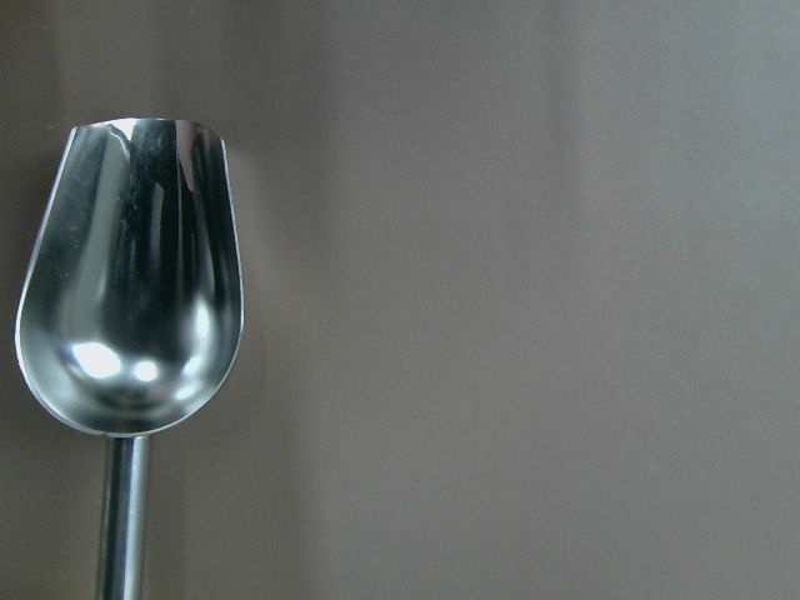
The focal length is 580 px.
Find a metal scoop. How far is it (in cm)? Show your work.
Pixel: (129, 318)
Edge pixels: (17, 327), (223, 380)
Size in the image = √((223 - 17)² + (380 - 327)²) = 213 px
Real size ≈ 9.2 cm
Depth = focal length · real size / size in the image = 580 · 9.2 / 213 = 25.1 cm
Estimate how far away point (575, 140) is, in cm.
29.4
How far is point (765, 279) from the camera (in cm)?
30.3
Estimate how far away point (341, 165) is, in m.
0.291
